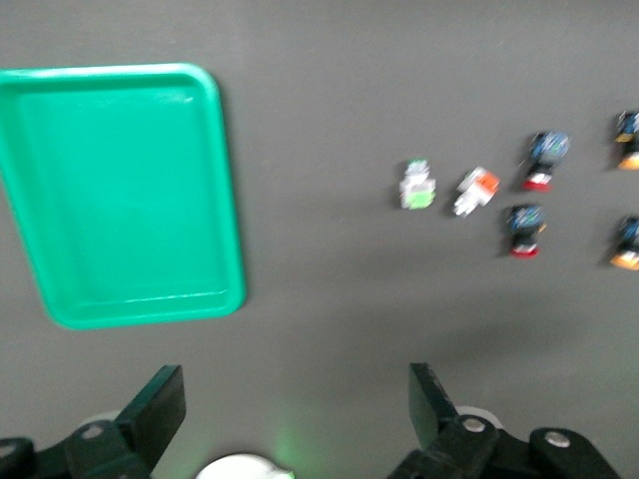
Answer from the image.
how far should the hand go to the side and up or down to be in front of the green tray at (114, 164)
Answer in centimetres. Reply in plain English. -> The offset is 25.8 centimetres left and 13.5 centimetres up.
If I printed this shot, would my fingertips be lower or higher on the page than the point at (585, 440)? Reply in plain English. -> The fingertips are higher in the shot.
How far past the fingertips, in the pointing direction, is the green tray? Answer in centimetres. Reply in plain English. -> Something like 34.3 centimetres.
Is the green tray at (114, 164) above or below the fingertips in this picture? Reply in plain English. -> In the picture, the green tray at (114, 164) is above the fingertips.
